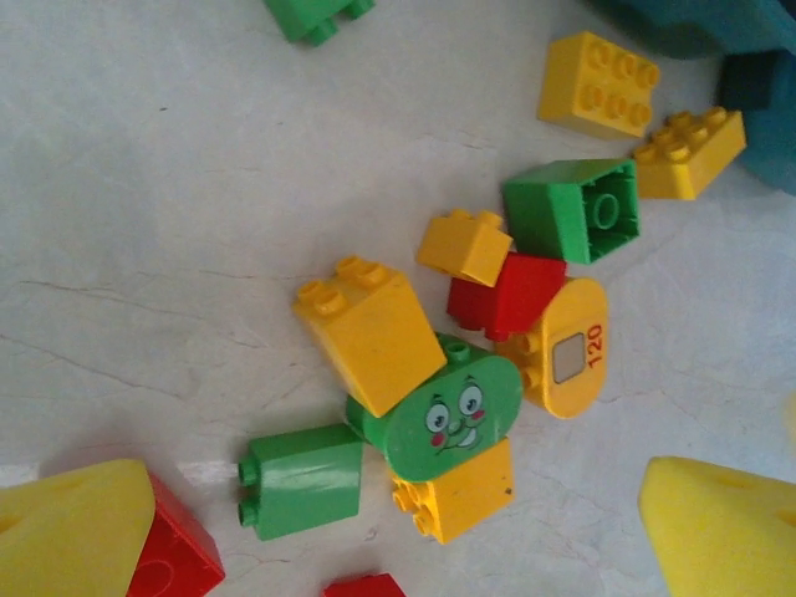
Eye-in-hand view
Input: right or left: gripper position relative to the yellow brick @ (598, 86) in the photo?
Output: Left.
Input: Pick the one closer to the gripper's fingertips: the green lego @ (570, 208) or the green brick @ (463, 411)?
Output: The green brick.
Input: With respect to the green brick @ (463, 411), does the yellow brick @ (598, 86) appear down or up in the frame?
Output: Up.
